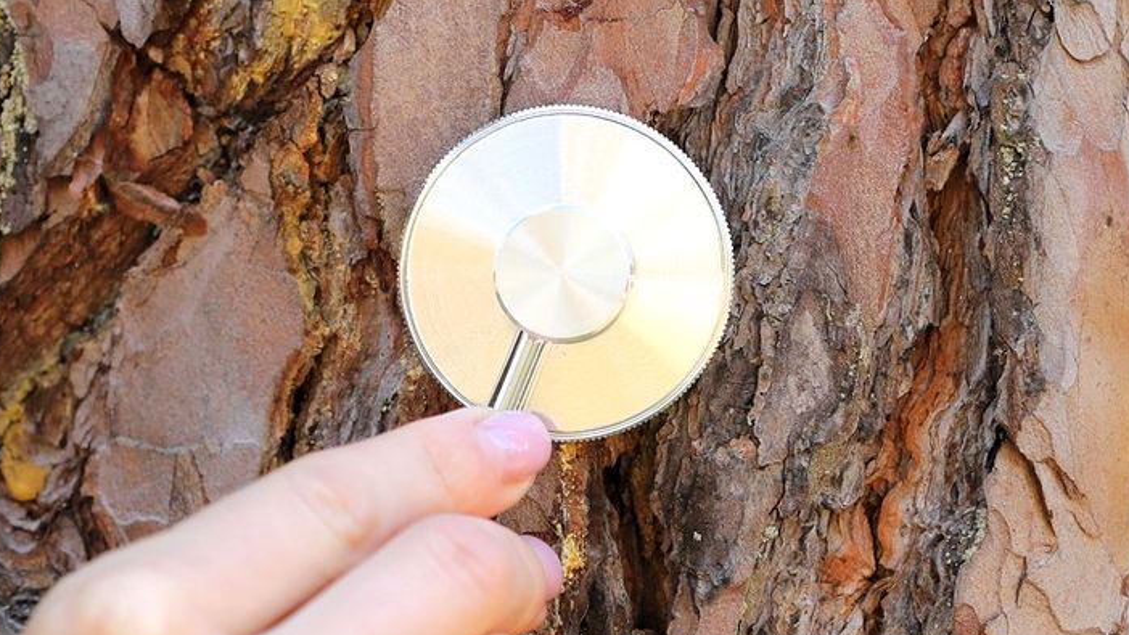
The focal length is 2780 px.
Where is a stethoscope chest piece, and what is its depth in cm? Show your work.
Pixel: (566, 269)
Endpoints: (402, 232), (730, 306)
Size in the image = √((730 - 402)² + (306 - 232)²) = 336 px
Real size ≈ 4.5 cm
Depth = focal length · real size / size in the image = 2780 · 4.5 / 336 = 37.2 cm
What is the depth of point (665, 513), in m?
0.380
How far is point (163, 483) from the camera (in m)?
0.380
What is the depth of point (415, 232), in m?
0.373
